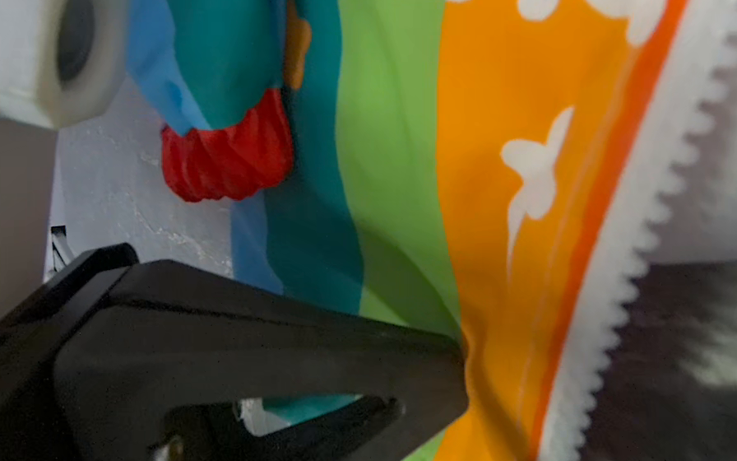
1. What's the distance from my viewpoint to the white zipper teeth at (631, 249)? [mm] No need to be exact.
about 72 mm
2. Let me know the depth of the red cuff at (225, 156). [mm] No need to be exact.
about 133 mm
3. How far back from the lens is the spot at pixel (729, 63)? [mm] No need to be exact.
about 57 mm
4. Calculate the distance from the white zipper teeth at (631, 249) to the red cuff at (225, 156). [mm] No need to be exact.
about 94 mm
5. Any idea how far the spot at pixel (289, 127) is from the spot at pixel (729, 63)? [mm] No need to be exact.
about 97 mm
